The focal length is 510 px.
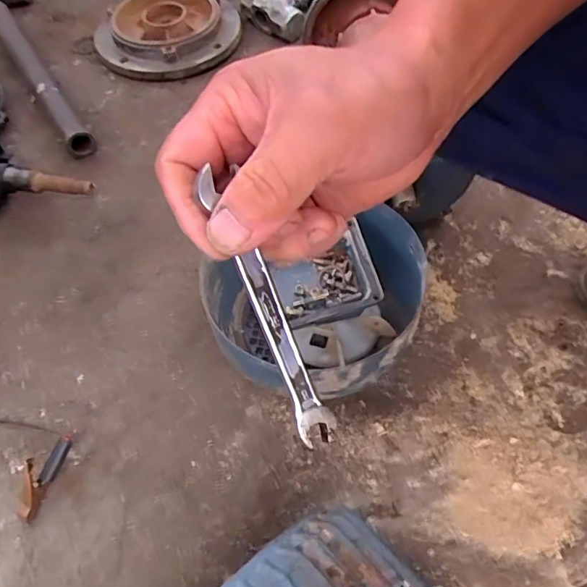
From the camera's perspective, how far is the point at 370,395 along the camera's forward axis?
0.527m

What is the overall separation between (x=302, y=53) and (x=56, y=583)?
47.6 centimetres

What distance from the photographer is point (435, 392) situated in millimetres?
524

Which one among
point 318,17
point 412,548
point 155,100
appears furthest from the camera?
point 155,100

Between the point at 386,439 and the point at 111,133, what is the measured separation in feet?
1.913

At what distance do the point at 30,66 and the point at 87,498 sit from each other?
2.254ft

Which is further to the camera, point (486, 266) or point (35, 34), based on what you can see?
point (35, 34)

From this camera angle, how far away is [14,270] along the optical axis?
65.8cm

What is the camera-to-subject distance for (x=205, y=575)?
1.396 feet

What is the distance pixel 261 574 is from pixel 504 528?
0.275 m

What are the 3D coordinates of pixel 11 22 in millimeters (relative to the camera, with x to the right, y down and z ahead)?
(-491, -473, 915)

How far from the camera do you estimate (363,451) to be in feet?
1.622

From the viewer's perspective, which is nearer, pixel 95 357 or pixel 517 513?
pixel 517 513

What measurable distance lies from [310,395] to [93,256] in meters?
0.500

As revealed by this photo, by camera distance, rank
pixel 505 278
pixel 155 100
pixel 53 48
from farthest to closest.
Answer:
pixel 53 48
pixel 155 100
pixel 505 278

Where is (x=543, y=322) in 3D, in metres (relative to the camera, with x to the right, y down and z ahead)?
(0.275, 0.032, 0.562)

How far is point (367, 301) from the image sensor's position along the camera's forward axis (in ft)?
1.668

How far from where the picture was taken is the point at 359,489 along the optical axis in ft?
1.568

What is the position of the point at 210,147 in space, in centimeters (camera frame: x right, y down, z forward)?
(-3.3, -5.7, 20.5)

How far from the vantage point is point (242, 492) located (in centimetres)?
47.6

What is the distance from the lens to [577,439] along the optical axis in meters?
0.490

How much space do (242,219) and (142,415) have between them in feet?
1.274

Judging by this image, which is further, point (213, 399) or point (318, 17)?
point (318, 17)
